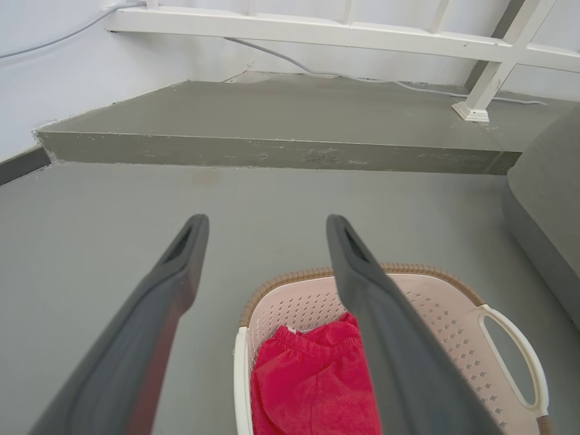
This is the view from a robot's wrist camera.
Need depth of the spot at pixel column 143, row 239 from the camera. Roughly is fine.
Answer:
49 centimetres
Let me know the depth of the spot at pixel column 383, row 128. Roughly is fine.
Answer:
69 centimetres
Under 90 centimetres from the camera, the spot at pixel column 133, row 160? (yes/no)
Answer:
yes
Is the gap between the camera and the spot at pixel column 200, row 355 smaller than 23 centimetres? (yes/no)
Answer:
no
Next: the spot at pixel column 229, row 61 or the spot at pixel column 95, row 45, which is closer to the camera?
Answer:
the spot at pixel column 95, row 45
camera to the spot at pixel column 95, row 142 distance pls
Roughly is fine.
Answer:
54 centimetres
